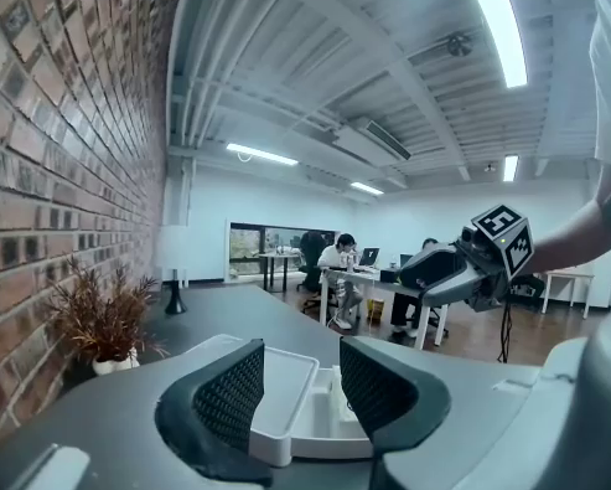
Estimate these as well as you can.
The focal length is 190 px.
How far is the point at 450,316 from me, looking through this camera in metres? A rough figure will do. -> Its depth is about 2.5 m.
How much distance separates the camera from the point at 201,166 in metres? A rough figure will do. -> It's roughly 3.3 m from the lens.
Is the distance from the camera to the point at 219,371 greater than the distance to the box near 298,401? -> no
